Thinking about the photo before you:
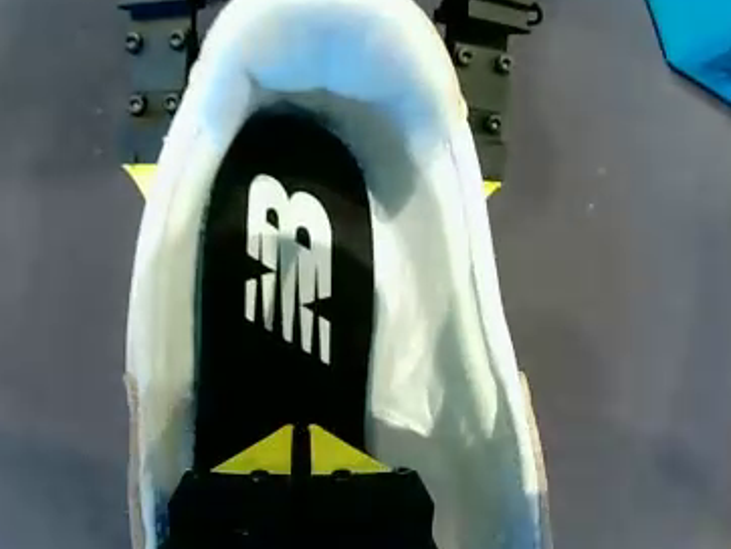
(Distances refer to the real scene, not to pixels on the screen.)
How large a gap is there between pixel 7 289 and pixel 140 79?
0.13m

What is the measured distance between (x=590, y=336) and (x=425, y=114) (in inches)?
6.30

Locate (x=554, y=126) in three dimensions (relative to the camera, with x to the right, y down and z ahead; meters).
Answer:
(0.099, -0.074, 0.194)

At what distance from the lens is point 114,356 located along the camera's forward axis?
155 millimetres

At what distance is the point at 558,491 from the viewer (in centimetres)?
18.6

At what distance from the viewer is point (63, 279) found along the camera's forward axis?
15.2cm

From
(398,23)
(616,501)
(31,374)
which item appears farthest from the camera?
(616,501)

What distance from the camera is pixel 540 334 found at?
0.19 meters

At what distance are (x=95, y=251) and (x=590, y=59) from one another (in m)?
0.28

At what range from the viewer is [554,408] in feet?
0.61

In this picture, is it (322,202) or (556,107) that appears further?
(556,107)

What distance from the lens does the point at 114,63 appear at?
0.16 meters

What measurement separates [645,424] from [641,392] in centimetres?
2.2

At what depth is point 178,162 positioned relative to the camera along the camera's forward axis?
8.2 cm

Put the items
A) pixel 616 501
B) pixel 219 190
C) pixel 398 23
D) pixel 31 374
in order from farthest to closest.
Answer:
pixel 616 501 > pixel 31 374 > pixel 219 190 > pixel 398 23

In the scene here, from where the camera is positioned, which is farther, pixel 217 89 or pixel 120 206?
pixel 120 206

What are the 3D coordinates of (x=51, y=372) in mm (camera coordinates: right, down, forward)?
(-139, 45, 149)

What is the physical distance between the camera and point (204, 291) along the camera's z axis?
4.67 inches

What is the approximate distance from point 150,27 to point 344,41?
7.4 centimetres

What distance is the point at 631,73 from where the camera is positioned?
0.21m

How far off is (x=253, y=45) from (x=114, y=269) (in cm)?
13.2

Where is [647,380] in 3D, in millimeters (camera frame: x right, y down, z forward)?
(163, 59, 198)

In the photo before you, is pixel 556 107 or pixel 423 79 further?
pixel 556 107
